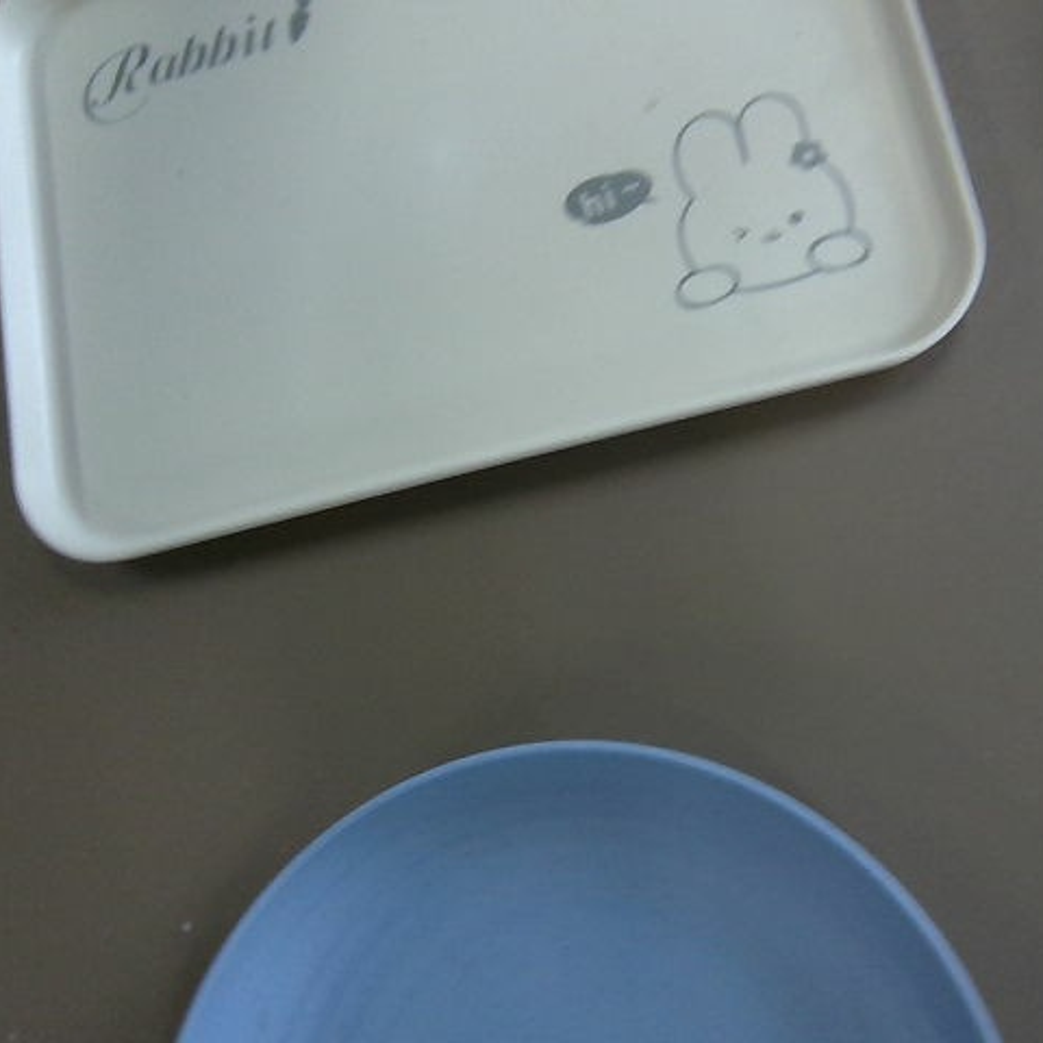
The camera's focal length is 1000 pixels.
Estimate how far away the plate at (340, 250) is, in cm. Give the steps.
Physical size ≈ 31.8 cm
Opposite edges: (1, 284), (977, 213)
Apparent size = √((977 - 1)² + (284 - 213)²) = 979 px
Distance from the camera = focal length × physical size / apparent size = 1000 × 31.8 / 979 = 32.5 cm
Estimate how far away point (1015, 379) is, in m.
0.295
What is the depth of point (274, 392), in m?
0.325
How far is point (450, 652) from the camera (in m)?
0.304
